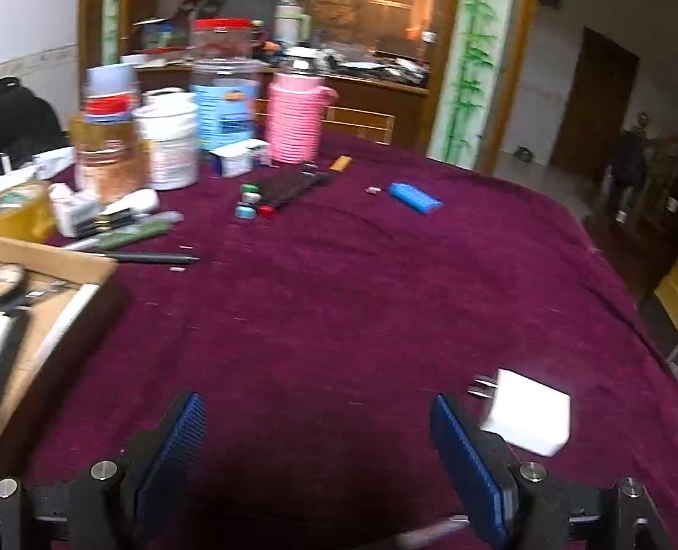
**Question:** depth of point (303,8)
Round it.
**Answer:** 115 centimetres

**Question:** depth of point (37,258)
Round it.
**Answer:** 24 centimetres

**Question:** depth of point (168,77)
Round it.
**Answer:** 118 centimetres

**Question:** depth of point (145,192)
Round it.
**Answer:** 38 centimetres

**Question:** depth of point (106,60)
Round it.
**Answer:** 127 centimetres

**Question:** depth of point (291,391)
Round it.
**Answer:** 23 centimetres

